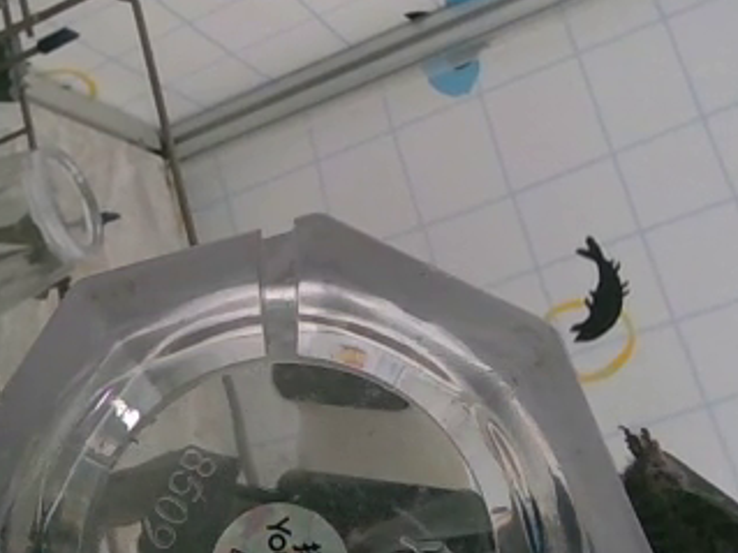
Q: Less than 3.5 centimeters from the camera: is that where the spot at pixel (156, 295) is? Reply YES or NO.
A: NO.
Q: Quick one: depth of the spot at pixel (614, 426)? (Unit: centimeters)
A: About 74.8 centimeters.
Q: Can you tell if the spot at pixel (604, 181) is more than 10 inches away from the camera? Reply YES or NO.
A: YES.
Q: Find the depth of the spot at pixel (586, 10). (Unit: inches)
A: About 30.6 inches.
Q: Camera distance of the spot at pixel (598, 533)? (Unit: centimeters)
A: About 7.9 centimeters.
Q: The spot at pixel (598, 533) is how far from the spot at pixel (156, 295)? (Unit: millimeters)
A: About 43 millimeters.
